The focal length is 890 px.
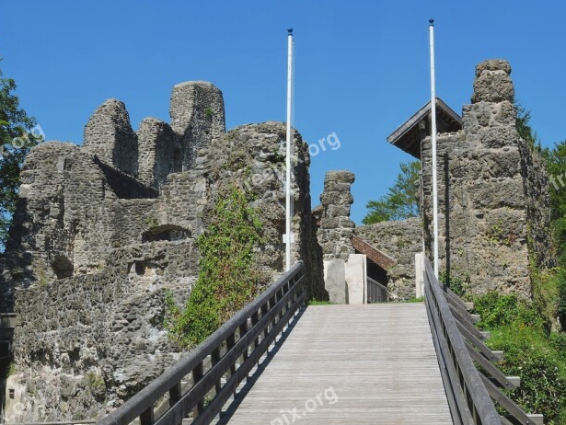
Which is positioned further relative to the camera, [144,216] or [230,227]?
[144,216]

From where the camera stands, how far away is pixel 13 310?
28.2m

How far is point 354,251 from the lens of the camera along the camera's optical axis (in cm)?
2841

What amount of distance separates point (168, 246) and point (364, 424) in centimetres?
987

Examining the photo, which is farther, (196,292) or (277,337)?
(196,292)

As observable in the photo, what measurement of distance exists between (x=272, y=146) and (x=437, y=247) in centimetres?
372

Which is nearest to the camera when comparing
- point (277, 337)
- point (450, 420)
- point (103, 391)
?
point (450, 420)

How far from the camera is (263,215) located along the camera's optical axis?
15.8 metres

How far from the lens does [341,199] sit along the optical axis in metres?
27.0

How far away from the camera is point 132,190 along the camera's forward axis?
3353 centimetres

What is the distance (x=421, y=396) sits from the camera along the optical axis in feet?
30.8

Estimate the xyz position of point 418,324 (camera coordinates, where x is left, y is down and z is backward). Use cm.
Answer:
(-201, 166, -1316)

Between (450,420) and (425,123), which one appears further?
(425,123)

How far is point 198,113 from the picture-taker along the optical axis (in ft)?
148

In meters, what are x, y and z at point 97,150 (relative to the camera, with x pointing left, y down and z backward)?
(7.33, -2.45, -35.17)

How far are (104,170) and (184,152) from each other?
10.5 m

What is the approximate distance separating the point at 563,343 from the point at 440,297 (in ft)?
27.9

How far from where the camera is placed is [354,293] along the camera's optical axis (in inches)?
1016

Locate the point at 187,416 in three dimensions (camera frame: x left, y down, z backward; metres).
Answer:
(0.92, 1.96, -8.62)

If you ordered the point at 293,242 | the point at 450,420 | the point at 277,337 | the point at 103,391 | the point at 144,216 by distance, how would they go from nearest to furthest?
the point at 450,420 → the point at 277,337 → the point at 293,242 → the point at 103,391 → the point at 144,216

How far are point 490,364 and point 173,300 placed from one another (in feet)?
26.1

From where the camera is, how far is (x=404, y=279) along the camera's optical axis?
29829 mm

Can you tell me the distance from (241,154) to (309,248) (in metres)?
2.40
